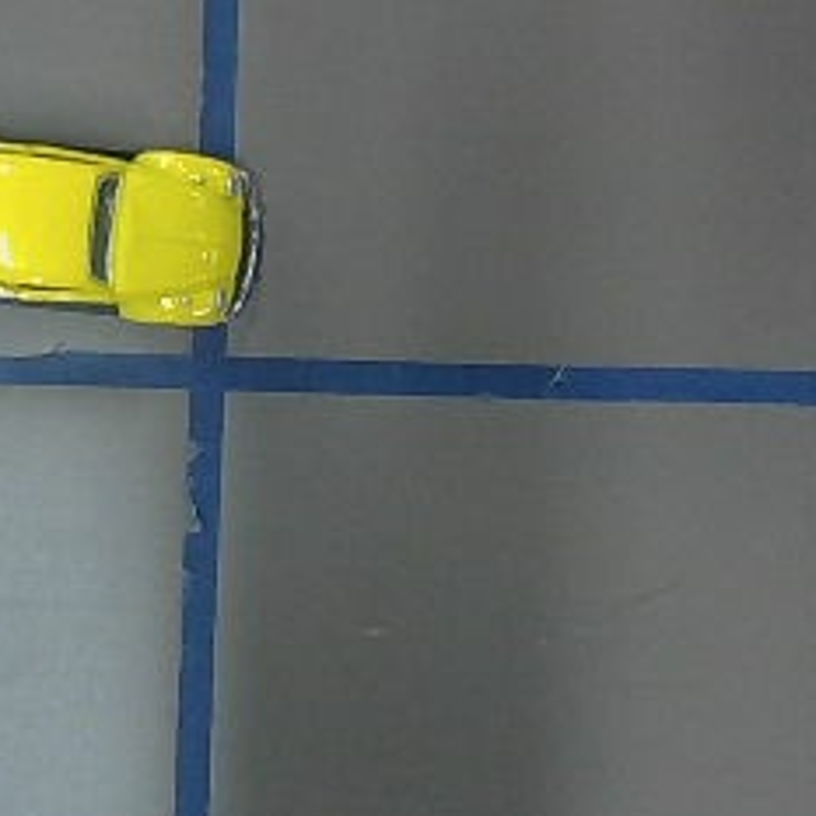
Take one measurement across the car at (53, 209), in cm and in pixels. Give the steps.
Physical size ≈ 4.3 cm
Opposite edges: (44, 305), (60, 149)
Apparent size = √((60 - 44)² + (305 - 149)²) = 157 px
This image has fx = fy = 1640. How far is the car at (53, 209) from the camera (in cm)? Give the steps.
Distance from the camera = focal length · physical size / apparent size = 1640 · 4.3 / 157 = 44.9 cm
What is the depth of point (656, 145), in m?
0.469
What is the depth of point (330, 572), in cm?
47.5
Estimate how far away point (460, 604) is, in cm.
47.7
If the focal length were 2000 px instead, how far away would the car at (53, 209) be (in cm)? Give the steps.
Distance from the camera = focal length · physical size / apparent size = 2000 · 4.3 / 157 = 54.8 cm
